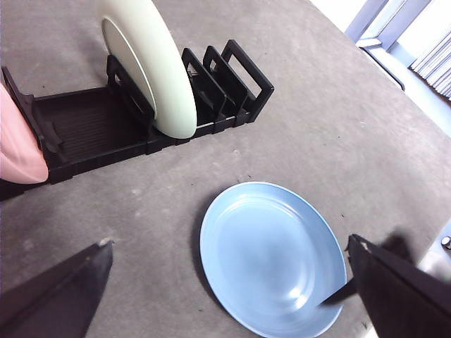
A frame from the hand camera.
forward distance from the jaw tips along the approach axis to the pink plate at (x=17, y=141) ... 22.9 cm
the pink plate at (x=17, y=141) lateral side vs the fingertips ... left
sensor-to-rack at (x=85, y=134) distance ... 41.1 cm
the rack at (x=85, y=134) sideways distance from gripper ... 18.7 cm to the left
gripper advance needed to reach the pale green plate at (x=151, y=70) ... 22.4 cm
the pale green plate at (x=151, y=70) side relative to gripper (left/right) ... left
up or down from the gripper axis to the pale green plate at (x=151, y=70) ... up
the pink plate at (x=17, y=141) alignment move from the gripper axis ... 23.0 cm to the left, 2.2 cm down
